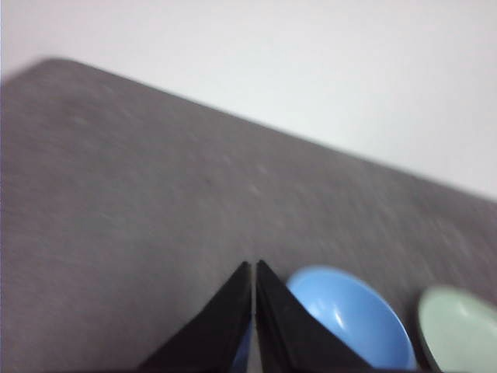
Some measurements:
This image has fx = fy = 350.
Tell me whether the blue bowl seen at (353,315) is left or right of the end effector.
right
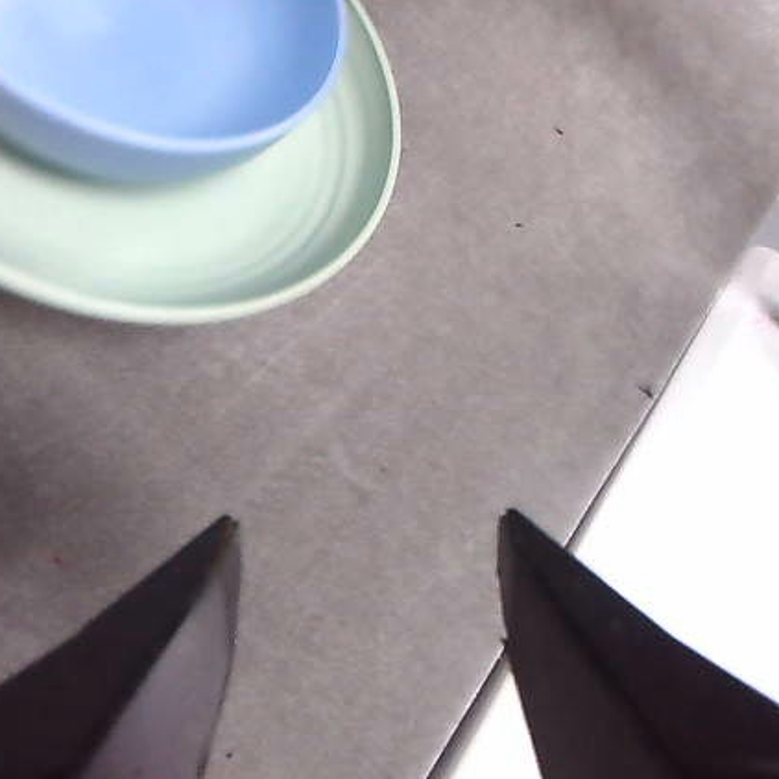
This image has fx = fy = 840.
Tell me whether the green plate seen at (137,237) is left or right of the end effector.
left
